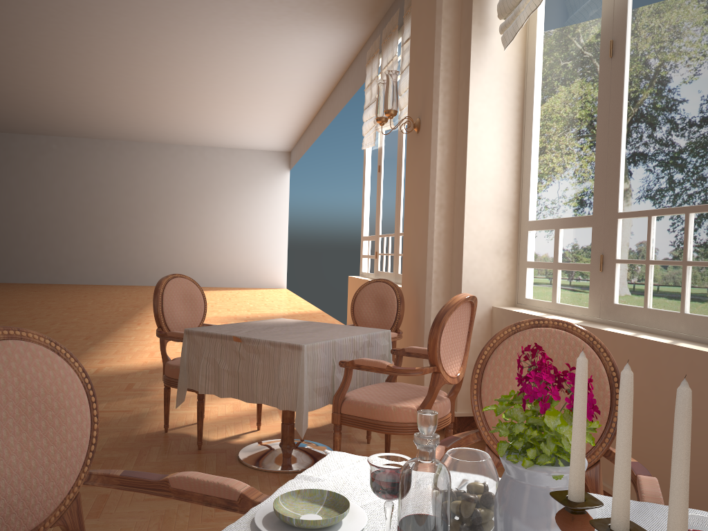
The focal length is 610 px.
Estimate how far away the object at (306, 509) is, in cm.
93.3
